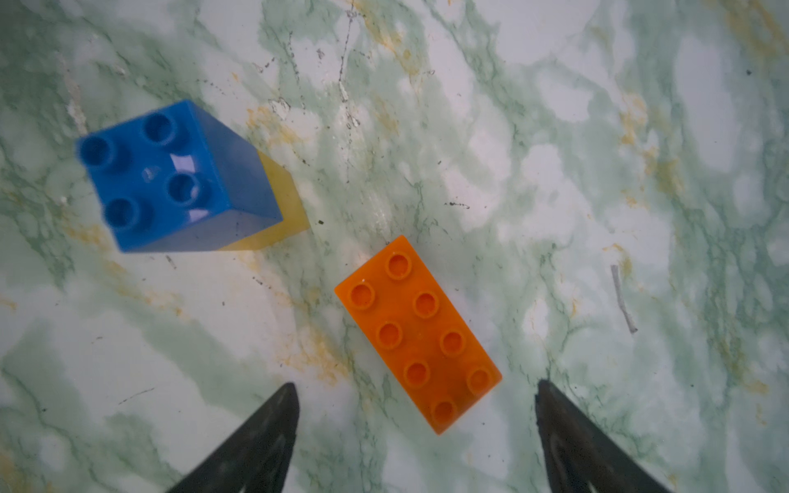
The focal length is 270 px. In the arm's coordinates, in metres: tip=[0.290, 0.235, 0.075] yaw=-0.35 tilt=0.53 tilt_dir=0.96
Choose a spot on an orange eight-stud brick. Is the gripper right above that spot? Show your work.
Orange eight-stud brick: pixel (416, 332)
Going straight down, the gripper lands at: (421, 391)
Error right in the image ≈ -0.002 m
Error up in the image ≈ 0.020 m
Image right, in the arm's axes = (cos(yaw), sin(yaw)) = (cos(-0.35), sin(-0.35)) = (0.939, -0.343)
Image up, in the arm's axes = (-sin(yaw), cos(yaw)) = (0.343, 0.939)
Move = error right × image right + error up × image up = -0.002 × (0.939, -0.343) + 0.020 × (0.343, 0.939) = (0.005, 0.019) m
Goal = tip + move = (0.290, 0.235) + (0.005, 0.019) = (0.295, 0.254) m
Length of the move = √(0.005² + 0.019²) = 0.01965 m
Lined up (within 0.02 m)? 0.01965 < 0.02, so yes
